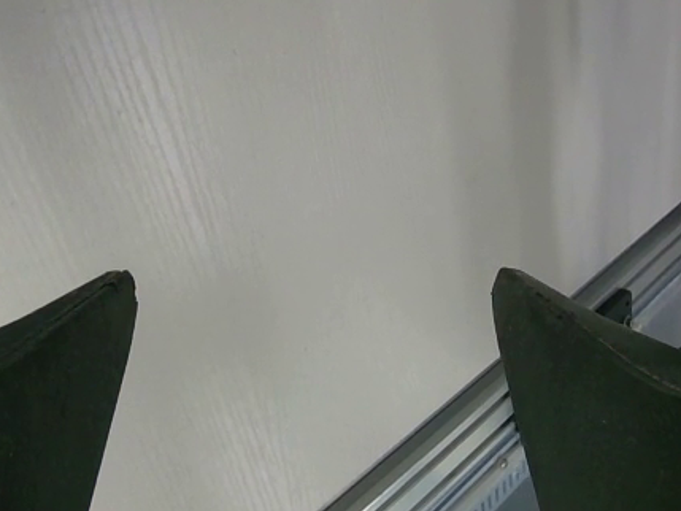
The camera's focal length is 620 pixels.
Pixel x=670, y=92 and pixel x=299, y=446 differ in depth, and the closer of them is pixel x=299, y=446.
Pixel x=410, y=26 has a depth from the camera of 373 millimetres.
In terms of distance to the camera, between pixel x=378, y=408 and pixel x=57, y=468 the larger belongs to pixel x=378, y=408.
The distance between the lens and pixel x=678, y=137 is 684 millimetres.
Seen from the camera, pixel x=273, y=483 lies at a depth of 403 millimetres.
